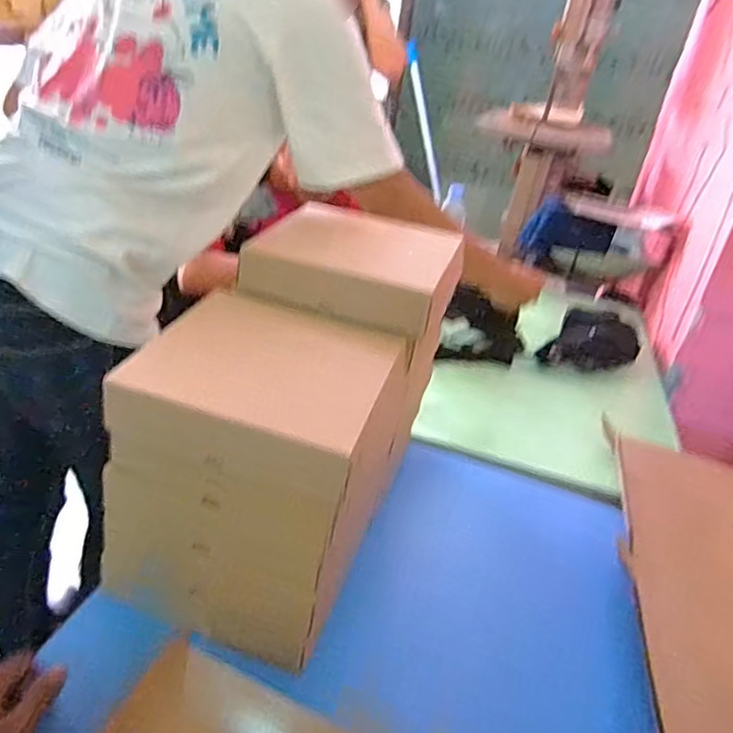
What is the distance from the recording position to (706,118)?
61.68 inches

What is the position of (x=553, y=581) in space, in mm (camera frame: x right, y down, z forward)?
(220, 261, 818)

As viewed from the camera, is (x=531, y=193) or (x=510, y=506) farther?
(x=531, y=193)

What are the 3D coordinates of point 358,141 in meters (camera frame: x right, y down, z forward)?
(-0.018, -0.300, 0.828)

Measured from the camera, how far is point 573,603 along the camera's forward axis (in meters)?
0.783

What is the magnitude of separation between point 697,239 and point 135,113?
113.0 centimetres

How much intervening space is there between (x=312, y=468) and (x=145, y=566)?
0.221m

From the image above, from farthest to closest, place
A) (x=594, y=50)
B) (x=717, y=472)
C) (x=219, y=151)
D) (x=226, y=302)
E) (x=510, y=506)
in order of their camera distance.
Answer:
(x=594, y=50) > (x=717, y=472) > (x=510, y=506) > (x=219, y=151) > (x=226, y=302)

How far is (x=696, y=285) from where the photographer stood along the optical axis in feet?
4.136

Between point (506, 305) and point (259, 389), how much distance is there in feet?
2.202

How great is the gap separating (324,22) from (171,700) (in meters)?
0.761

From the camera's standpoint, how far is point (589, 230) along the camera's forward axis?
1584mm

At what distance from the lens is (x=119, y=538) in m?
0.600

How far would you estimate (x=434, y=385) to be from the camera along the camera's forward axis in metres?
1.208

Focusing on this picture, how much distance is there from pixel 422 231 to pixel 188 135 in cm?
32.0

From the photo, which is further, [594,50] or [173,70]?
[594,50]

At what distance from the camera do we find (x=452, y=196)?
1.479 metres

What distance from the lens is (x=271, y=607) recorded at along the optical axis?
0.583 metres

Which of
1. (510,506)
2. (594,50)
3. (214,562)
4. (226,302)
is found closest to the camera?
(214,562)

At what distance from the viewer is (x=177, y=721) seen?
1.760 feet

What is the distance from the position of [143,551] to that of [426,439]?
0.583 metres

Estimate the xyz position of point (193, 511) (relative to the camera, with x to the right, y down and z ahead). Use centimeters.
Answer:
(-16.3, 13.2, 56.9)

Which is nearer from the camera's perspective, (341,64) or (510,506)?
(341,64)
